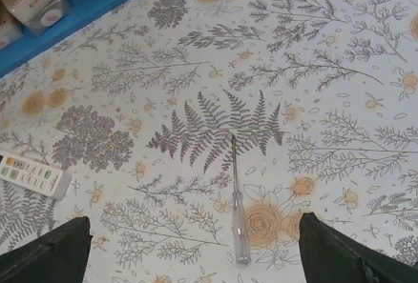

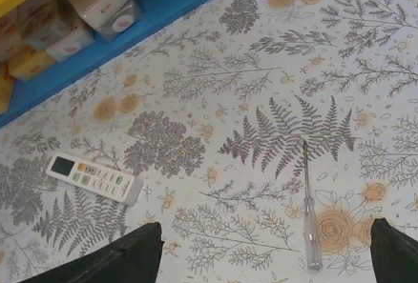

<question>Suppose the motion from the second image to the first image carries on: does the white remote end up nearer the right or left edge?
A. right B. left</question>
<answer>B</answer>
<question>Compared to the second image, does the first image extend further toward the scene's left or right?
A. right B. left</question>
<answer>A</answer>
